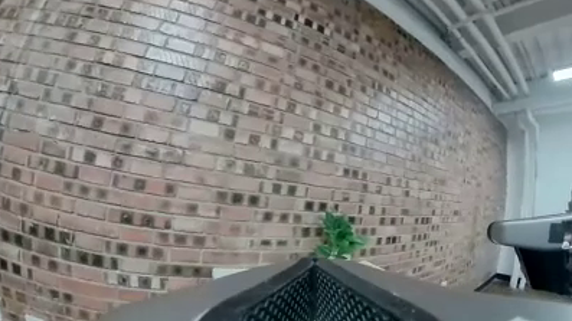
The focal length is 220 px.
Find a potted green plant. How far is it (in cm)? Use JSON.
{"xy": [340, 241], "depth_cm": 87.7}
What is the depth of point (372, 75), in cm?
121.3
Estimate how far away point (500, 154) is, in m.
2.508
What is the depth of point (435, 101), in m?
1.569
